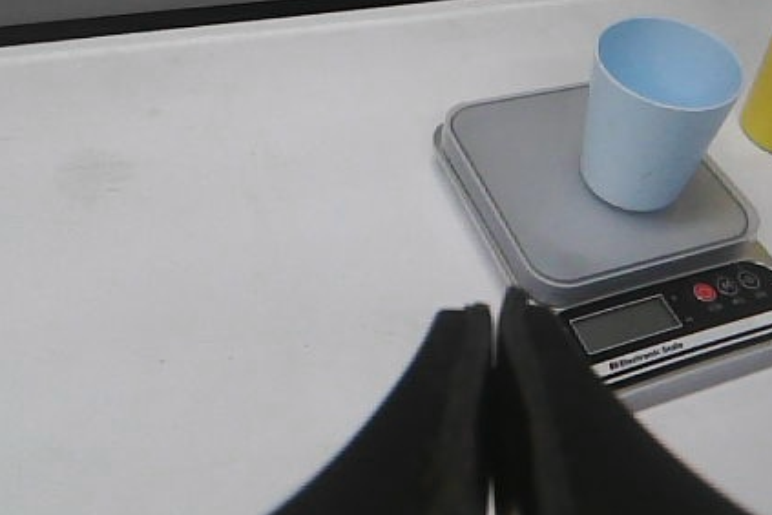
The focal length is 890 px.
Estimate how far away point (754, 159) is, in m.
0.583
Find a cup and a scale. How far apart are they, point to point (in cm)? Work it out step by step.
Cup: at (667, 81), depth ≈ 47.9 cm
Scale: at (676, 304), depth ≈ 45.7 cm
Offset in the image plane ≈ 11.5 cm
Depth offset = 47.9 - 45.7 = 2.2 cm
Straight-line distance = √(offset in the image plane² + depth offset²) = √(11.5² + 2.2²) = 11.7 cm
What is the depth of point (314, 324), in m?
0.445
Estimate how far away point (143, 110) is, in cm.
54.3
